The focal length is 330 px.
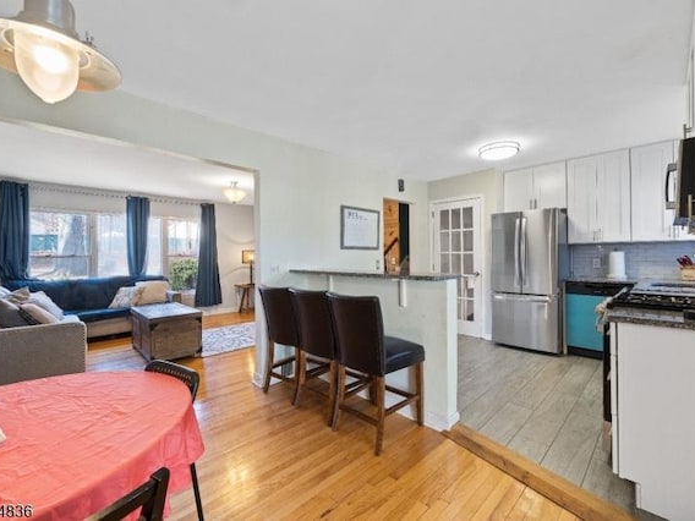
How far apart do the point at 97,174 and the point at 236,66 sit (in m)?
3.93

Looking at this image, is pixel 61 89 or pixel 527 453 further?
pixel 527 453

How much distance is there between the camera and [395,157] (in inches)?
151

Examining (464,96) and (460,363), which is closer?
(464,96)

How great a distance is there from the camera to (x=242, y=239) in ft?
24.4

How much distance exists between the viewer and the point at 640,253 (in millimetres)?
3568

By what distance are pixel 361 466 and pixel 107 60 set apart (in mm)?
2185

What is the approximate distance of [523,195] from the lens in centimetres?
420

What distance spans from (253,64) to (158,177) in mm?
3627

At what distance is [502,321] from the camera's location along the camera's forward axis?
397cm

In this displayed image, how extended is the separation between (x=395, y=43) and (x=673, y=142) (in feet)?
10.9

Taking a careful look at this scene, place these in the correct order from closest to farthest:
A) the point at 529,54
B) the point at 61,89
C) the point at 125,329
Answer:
the point at 61,89, the point at 529,54, the point at 125,329

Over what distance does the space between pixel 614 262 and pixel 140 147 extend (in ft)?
15.5

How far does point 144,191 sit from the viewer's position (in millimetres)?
5930

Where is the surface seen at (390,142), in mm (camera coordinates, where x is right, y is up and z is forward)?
(456, 1220, 3353)

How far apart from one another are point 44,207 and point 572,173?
7.61 meters

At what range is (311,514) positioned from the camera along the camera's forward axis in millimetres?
1524

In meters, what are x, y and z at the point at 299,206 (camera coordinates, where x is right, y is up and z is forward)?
(-0.48, 0.55, 3.33)

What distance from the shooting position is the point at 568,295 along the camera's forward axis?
363 cm

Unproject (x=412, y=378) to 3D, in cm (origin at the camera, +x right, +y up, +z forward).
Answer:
(49, -87, 238)

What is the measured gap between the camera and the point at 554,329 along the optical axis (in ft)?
11.7

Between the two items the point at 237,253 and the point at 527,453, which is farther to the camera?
the point at 237,253

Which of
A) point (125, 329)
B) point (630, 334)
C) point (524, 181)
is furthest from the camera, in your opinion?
point (125, 329)
